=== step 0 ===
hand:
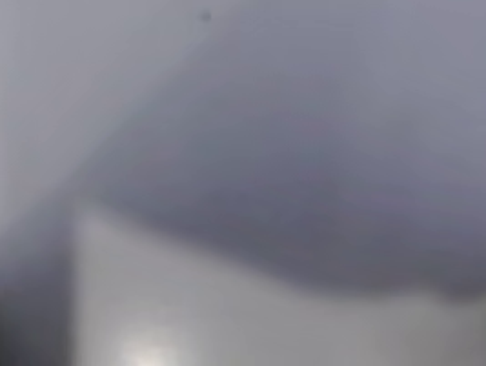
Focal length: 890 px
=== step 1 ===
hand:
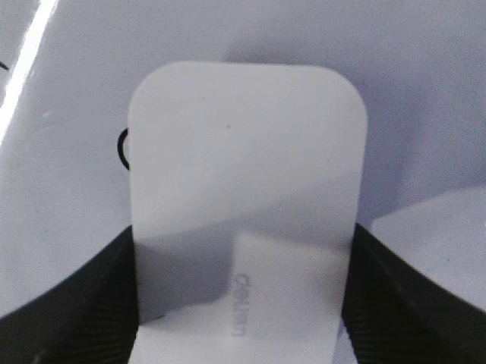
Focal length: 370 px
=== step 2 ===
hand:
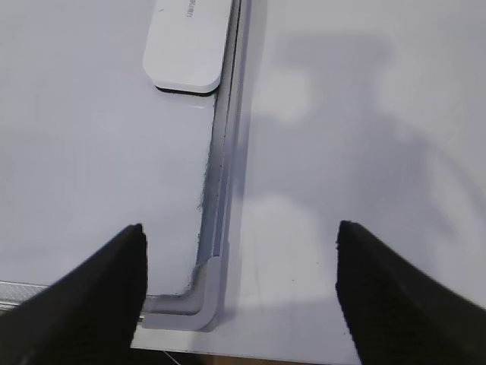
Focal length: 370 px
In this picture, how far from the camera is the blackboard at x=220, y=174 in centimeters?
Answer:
28.6
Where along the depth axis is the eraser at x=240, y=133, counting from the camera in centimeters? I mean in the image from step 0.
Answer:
9.7
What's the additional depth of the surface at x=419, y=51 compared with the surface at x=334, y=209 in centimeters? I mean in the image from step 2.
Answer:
5.6
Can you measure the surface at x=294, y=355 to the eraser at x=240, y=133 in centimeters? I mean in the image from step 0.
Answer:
2.7
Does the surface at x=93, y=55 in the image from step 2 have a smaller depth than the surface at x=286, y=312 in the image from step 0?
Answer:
No.
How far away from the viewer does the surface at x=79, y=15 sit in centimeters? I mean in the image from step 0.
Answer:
9.4
